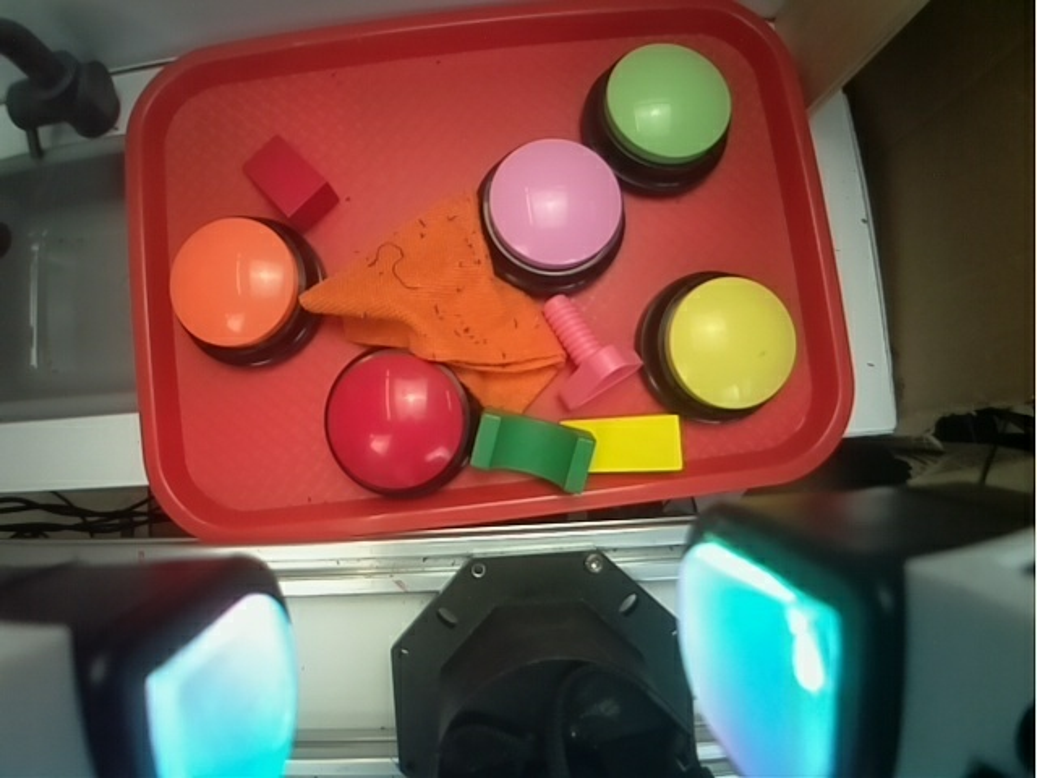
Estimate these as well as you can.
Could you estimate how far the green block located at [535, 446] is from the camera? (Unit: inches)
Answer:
11.0 inches
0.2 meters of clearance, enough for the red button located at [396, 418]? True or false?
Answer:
True
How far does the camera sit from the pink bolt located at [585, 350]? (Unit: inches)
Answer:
11.2 inches
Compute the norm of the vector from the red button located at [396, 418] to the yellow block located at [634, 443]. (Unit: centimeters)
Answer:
12.9 centimeters
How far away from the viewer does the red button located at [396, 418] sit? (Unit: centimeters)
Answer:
27.0 centimeters
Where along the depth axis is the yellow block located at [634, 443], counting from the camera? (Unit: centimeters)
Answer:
29.2 centimeters
